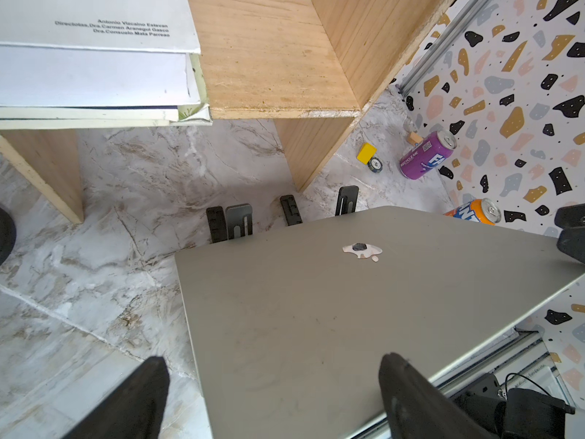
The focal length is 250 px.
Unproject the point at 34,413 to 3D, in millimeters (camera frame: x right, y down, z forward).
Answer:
(-305, 213, 261)

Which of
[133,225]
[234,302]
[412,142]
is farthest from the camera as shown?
[412,142]

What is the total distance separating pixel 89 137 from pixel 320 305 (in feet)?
1.51

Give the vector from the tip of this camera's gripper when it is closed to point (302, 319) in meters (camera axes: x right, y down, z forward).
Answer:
(0.013, 0.009, 0.071)

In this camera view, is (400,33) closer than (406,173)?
Yes

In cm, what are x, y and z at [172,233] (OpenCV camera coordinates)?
(-19.8, 2.3, 39.0)

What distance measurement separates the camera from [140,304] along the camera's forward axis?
0.34 metres

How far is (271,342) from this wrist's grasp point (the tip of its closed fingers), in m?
0.06

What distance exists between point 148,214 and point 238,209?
8.52 inches

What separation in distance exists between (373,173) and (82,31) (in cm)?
57.8

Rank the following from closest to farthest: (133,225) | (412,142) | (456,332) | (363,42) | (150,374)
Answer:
(150,374), (456,332), (363,42), (133,225), (412,142)

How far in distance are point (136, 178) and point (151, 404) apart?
410 millimetres

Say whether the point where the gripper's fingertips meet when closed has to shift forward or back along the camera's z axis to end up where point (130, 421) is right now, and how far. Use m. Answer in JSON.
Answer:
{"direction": "back", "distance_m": 0.030}

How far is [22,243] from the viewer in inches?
12.26

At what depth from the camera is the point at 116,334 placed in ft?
1.04

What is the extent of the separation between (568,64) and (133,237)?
88.3cm

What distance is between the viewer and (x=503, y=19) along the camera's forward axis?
62.1 centimetres

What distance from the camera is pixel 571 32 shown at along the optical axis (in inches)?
21.46

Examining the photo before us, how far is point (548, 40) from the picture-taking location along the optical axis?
0.57 m

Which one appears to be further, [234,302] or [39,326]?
[39,326]

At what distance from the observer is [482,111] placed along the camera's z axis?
26.60 inches

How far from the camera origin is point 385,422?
0.22m

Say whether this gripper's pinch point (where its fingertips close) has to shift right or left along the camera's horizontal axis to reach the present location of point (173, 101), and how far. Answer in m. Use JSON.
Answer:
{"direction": "left", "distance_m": 0.088}

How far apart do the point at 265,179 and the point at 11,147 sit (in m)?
0.35

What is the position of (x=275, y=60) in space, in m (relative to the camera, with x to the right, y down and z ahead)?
(-0.022, -0.183, 0.310)

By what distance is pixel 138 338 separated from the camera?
32.5cm
